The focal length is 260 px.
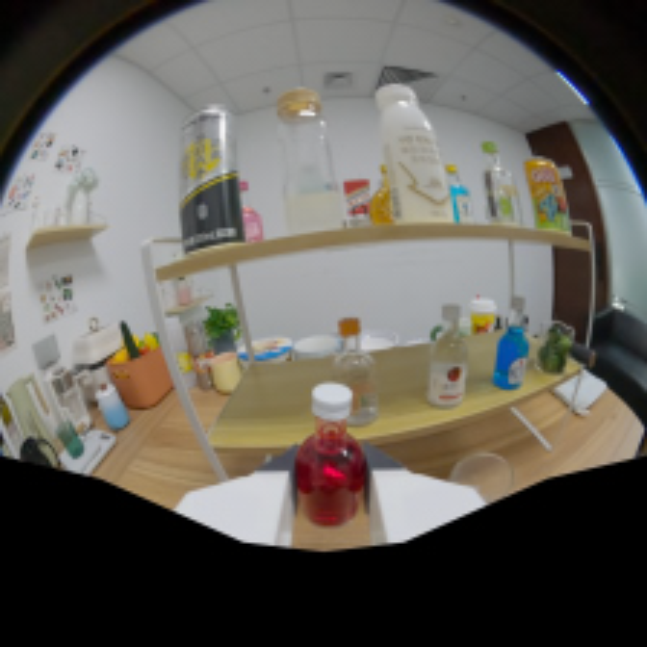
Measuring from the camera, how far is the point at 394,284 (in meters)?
1.998

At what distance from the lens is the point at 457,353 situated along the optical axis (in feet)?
0.658

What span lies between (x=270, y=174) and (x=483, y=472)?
217.7cm

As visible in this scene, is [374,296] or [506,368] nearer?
[506,368]

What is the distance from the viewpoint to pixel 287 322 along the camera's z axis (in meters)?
2.078

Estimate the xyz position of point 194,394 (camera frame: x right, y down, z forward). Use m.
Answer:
(-0.368, 0.198, 0.638)

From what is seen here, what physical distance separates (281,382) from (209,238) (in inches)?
8.48

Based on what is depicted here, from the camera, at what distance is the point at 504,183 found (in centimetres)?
15.9

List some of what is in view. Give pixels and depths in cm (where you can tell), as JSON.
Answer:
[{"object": "cork lid", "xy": [301, 102]}, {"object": "clear glass cup", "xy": [480, 472]}, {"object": "brown stopper", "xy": [350, 327], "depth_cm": 20.5}, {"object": "small potted plant", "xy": [220, 327], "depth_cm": 133.2}, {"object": "large black-and-white can", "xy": [212, 183], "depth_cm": 15.9}, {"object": "wooden shelf", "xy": [362, 241], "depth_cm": 15.8}]

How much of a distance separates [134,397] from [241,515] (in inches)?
27.74

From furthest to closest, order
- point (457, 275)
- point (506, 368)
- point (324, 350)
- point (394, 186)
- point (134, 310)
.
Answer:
1. point (457, 275)
2. point (134, 310)
3. point (324, 350)
4. point (506, 368)
5. point (394, 186)

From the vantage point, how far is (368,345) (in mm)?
640

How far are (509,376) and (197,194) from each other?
336 mm

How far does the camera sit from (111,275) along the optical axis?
77.4 centimetres

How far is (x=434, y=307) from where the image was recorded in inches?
80.78

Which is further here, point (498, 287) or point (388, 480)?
point (498, 287)

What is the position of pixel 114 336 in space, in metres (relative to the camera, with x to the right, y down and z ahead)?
(-0.666, 0.036, 0.591)

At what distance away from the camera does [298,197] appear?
16.8 cm
